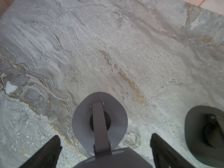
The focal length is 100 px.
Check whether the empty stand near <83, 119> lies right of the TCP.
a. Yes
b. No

b

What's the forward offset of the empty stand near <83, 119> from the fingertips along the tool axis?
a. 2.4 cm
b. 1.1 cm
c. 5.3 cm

c

